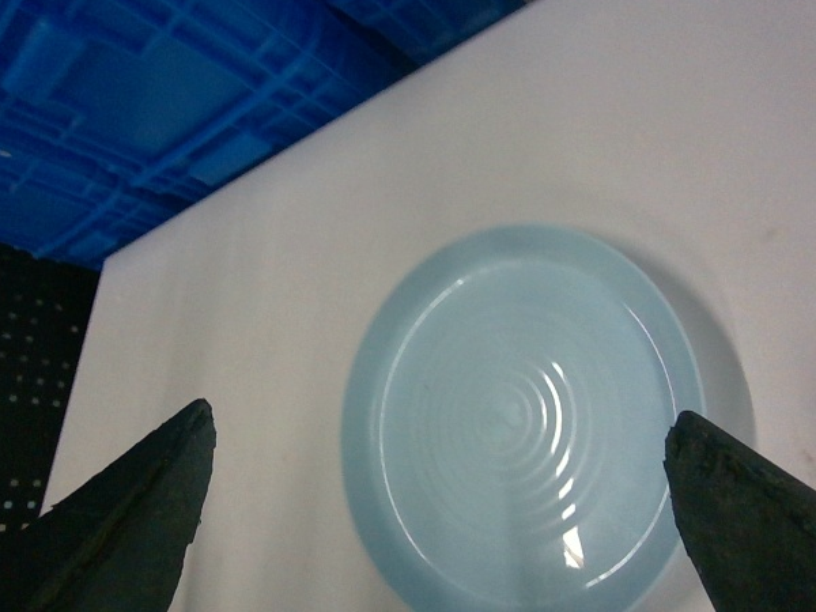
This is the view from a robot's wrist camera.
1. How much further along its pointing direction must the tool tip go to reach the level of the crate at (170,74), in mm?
366
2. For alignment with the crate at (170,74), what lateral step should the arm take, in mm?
left 183
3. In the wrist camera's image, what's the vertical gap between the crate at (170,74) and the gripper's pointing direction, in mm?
up 12
